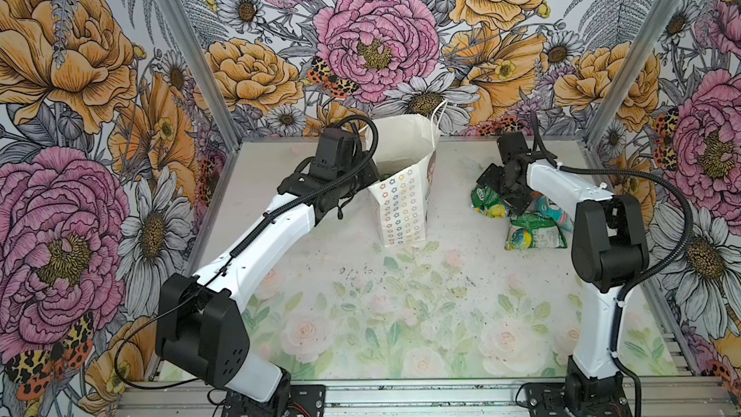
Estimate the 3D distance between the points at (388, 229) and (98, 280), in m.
0.582
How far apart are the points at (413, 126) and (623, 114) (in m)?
0.651
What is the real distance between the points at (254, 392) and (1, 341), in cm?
36.0
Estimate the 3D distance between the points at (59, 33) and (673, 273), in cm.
135.9
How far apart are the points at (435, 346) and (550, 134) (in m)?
0.817
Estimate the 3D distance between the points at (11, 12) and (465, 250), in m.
0.965
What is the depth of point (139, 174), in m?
0.824
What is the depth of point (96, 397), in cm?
70.3
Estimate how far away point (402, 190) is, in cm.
83.2
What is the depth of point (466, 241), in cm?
100.2
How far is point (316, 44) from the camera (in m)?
1.013
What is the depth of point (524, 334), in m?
0.852
